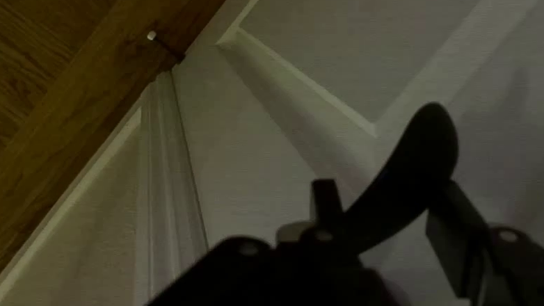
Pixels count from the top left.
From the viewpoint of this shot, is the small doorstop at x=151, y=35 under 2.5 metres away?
yes

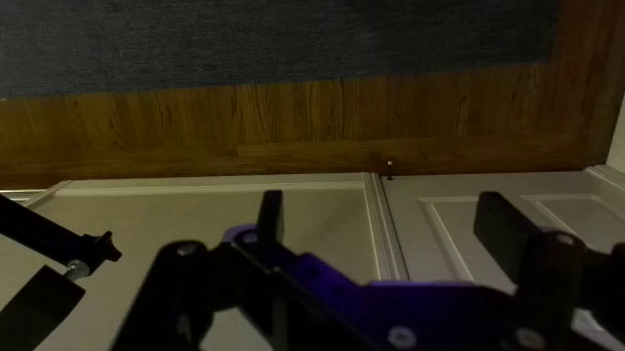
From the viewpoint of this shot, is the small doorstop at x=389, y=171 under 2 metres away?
yes

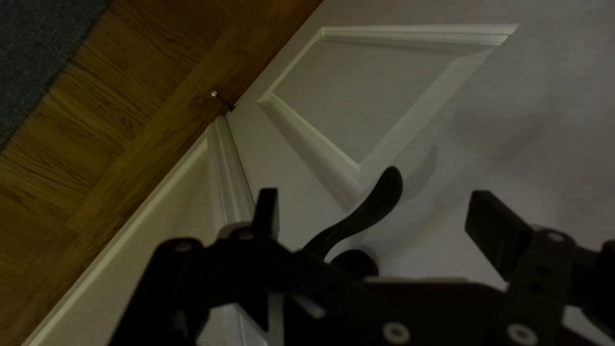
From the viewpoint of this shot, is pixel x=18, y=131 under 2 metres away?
yes

